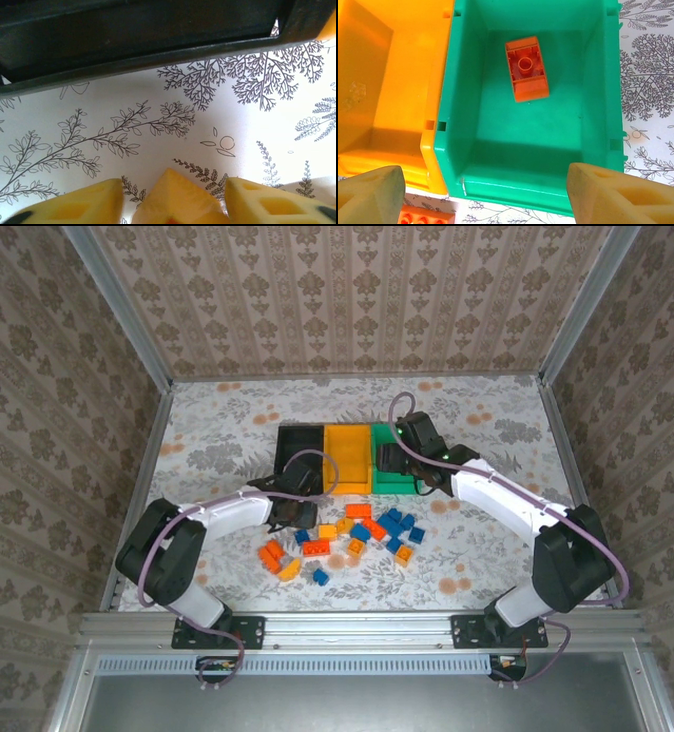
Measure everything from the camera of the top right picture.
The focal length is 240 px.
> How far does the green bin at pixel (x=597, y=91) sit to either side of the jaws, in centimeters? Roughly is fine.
right: 8
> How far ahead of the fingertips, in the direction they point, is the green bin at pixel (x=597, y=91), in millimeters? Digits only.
84
